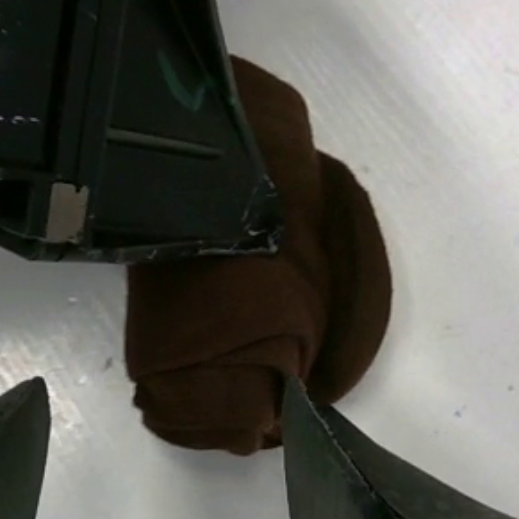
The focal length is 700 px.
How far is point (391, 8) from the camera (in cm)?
22.0
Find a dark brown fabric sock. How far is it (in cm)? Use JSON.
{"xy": [218, 327], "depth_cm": 17.5}
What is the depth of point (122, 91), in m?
0.138
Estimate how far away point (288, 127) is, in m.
0.186
